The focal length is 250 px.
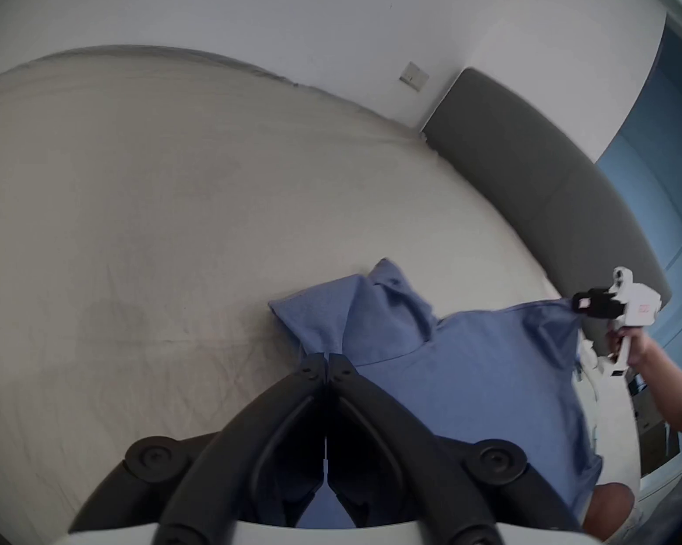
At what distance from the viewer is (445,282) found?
33.0 centimetres

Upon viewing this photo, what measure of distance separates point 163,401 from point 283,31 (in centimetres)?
91.7

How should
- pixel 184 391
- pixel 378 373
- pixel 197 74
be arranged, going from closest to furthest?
pixel 184 391 → pixel 378 373 → pixel 197 74

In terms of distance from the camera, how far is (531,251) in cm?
87.0

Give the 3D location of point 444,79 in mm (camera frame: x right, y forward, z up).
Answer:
(549, 948, 967)

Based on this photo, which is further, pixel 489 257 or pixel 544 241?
pixel 544 241

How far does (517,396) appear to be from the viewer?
10.32 inches

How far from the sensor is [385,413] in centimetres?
6.9

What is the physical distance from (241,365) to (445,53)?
138.6 centimetres

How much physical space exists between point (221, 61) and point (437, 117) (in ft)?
3.482

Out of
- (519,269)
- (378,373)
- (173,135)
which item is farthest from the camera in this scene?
(519,269)

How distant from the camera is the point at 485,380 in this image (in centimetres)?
25.1

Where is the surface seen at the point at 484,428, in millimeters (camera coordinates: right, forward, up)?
(153, 206, -169)

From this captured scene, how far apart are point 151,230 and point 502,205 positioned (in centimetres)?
120.0

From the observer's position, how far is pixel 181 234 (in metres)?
0.170

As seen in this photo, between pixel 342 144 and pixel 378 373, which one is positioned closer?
pixel 378 373

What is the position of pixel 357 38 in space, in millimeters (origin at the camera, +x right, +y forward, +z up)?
(75, 625, 835)

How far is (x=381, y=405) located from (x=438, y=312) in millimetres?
231

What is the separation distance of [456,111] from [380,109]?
0.408m

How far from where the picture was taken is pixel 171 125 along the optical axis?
0.236 meters

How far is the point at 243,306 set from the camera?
0.167 meters

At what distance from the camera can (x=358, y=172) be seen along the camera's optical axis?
403 mm

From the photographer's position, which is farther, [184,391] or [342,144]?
[342,144]
